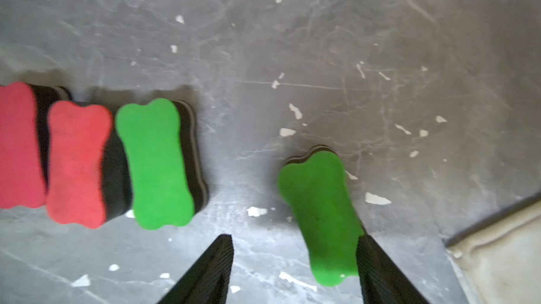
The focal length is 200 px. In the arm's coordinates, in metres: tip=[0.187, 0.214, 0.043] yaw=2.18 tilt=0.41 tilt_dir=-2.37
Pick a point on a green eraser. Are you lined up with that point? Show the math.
Green eraser: at (311, 181)
Going straight down, the gripper lands at: (294, 225)
Offset right in the picture ≈ 0.009 m
Offset up in the picture ≈ 0.024 m
Picture right, in the arm's axes = (cos(yaw), sin(yaw)) = (cos(2.18), sin(2.18)) = (-0.572, 0.820)
Picture up, in the arm's axes = (-sin(yaw), cos(yaw)) = (-0.820, -0.572)
Move = offset right * picture right + offset up * picture up = 0.009 * (-0.572, 0.820) + 0.024 * (-0.820, -0.572) = (-0.025, -0.006) m
Target = tip + move = (0.187, 0.214) + (-0.025, -0.006) = (0.162, 0.208) m
Distance to move = sqrt((-0.025)^2 + (-0.006)^2) = 0.026 m
Lined up (within 0.02 m)? 0.026 >= 0.02, so no
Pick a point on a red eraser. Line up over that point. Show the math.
Red eraser: at (79, 125)
Going straight down, the gripper lands at: (294, 225)
Offset right in the picture ≈ -0.128 m
Offset up in the picture ≈ 0.050 m
Picture right, in the arm's axes = (cos(yaw), sin(yaw)) = (cos(2.18), sin(2.18)) = (-0.572, 0.820)
Picture up, in the arm's axes = (-sin(yaw), cos(yaw)) = (-0.820, -0.572)
Move = offset right * picture right + offset up * picture up = -0.128 * (-0.572, 0.820) + 0.050 * (-0.820, -0.572) = (0.032, -0.134) m
Target = tip + move = (0.187, 0.214) + (0.032, -0.134) = (0.219, 0.080) m
Distance to move = sqrt(0.032^2 + (-0.134)^2) = 0.138 m
Lined up to begin with (within 0.02 m)? 0.138 >= 0.02, so no
